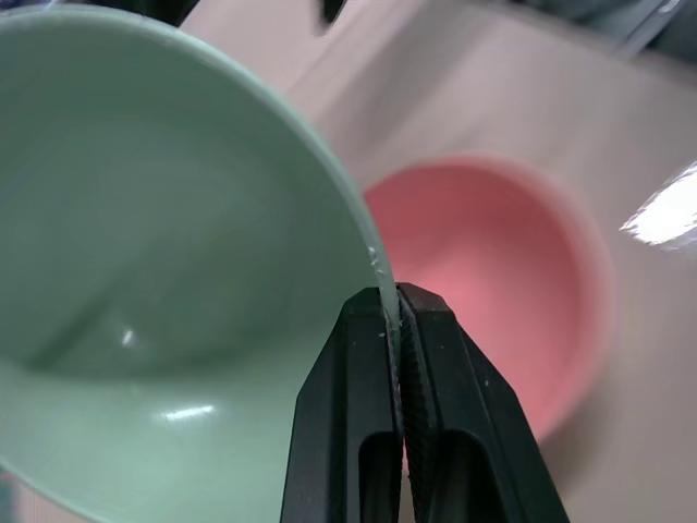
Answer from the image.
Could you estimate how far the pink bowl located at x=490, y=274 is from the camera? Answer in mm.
215

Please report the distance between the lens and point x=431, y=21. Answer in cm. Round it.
30

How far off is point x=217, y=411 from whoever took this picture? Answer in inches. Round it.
5

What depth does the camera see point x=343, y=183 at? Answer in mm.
75

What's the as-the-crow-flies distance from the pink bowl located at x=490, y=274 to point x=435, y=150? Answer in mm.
92

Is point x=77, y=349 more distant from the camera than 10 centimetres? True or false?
True.

